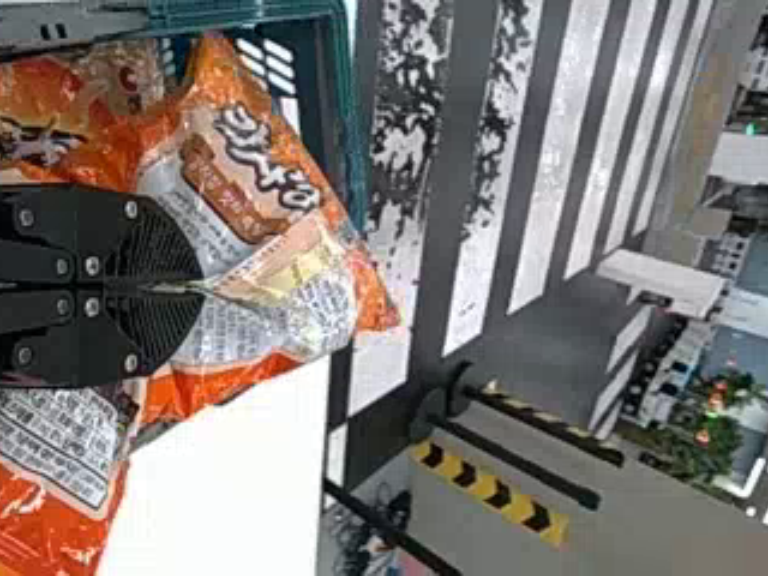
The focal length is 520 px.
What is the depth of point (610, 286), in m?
5.965
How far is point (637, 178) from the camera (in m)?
5.253
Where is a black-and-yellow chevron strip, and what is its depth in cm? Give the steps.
Position in the image: (469, 476)
Edges: (413, 449), (566, 534)
Size in the image = √((566 - 413)² + (534 - 449)²) = 175 px
Physical size ≈ 80.4 cm
Distance from the camera = focal length · physical size / size in the image = 520 · 80.4 / 175 = 238.9 cm
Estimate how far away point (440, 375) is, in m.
2.936
